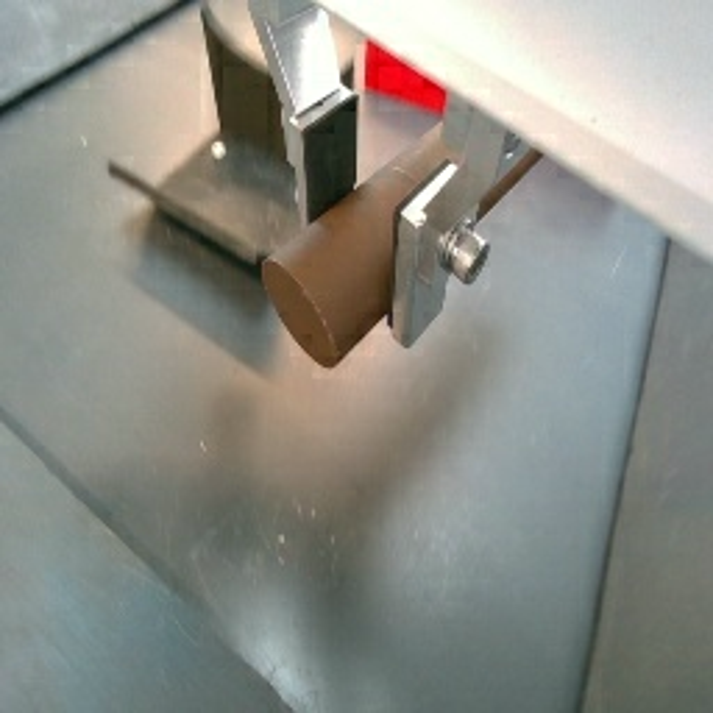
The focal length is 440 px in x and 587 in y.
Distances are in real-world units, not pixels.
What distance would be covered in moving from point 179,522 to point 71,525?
4.5cm

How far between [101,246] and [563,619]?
12.43 inches

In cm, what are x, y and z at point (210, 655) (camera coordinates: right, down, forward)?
(-5.3, 8.7, 16.6)

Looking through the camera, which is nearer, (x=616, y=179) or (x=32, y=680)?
(x=616, y=179)

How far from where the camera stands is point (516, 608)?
0.190 metres

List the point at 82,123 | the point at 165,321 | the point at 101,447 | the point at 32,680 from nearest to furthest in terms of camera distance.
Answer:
the point at 32,680 → the point at 101,447 → the point at 165,321 → the point at 82,123

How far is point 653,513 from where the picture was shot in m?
0.194

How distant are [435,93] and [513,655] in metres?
0.327

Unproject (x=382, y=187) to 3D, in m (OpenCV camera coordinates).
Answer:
(0.011, -0.040, 0.139)

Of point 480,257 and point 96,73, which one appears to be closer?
point 480,257

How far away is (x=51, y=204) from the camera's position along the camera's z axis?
1.022 ft

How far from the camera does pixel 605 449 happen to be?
22.8 cm

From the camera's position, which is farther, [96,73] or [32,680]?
[96,73]

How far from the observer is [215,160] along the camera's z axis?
1.074ft

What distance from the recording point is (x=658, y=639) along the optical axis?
16.4 cm

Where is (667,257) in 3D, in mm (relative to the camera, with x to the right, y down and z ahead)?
(220, -51, 298)

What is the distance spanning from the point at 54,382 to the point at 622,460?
310mm

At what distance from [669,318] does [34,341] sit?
1.237 feet

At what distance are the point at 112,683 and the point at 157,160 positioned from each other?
28.7 cm

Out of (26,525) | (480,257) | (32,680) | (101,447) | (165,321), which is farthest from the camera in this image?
(165,321)

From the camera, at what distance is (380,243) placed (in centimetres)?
13.0

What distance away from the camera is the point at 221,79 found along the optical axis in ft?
1.050

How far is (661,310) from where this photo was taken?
0.267m
